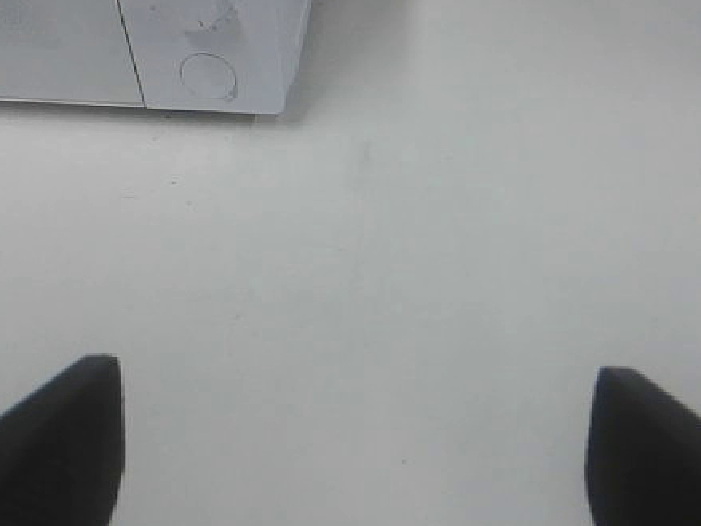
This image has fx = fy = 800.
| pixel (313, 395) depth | 0.41 m. |
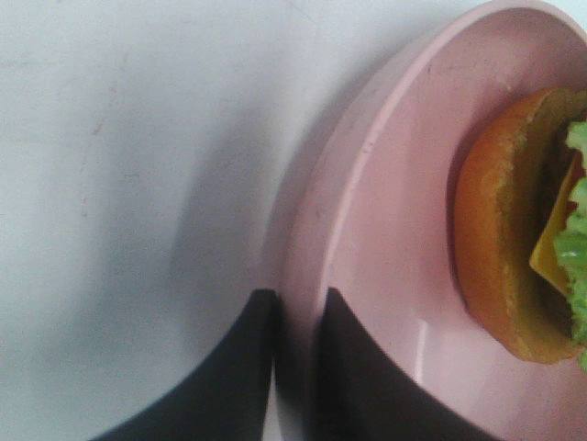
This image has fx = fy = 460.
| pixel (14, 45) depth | 0.10 m. |
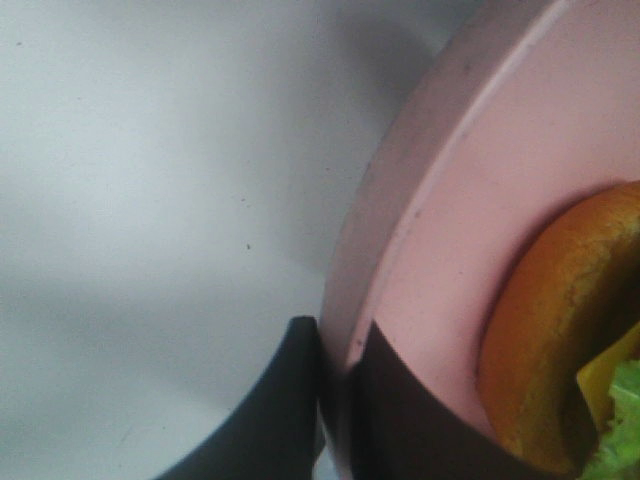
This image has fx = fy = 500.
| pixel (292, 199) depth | 0.21 m. |
